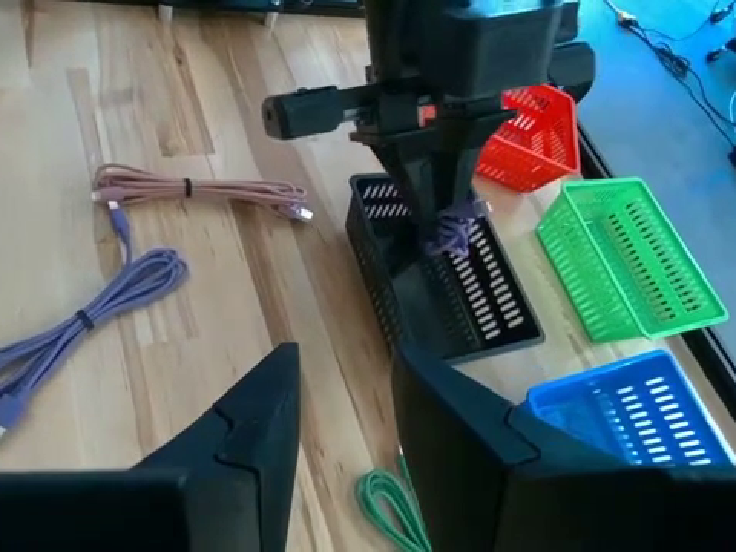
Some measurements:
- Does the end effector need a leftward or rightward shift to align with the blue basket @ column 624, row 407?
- right
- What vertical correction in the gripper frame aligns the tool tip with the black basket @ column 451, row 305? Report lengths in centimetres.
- down 11.5 cm
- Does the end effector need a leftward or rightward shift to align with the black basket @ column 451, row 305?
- right
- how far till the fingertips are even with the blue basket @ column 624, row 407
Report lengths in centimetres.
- about 25.4 cm
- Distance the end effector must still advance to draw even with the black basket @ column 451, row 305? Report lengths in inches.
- about 11.3 in
